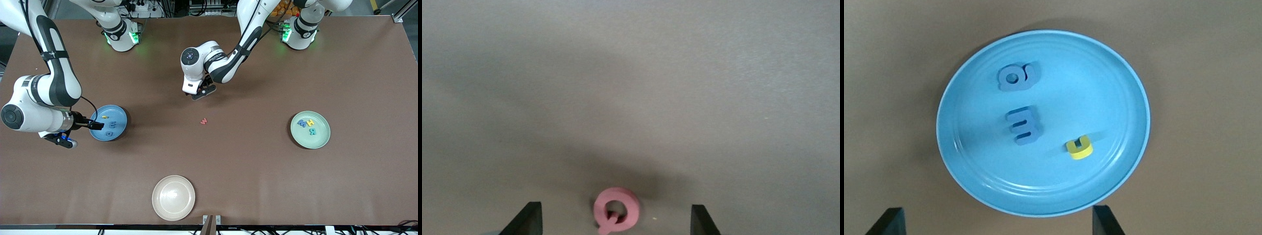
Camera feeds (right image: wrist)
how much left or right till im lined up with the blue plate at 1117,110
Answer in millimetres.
It comes to 106 mm to the right.
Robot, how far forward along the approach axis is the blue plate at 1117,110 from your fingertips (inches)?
5.8 in more.
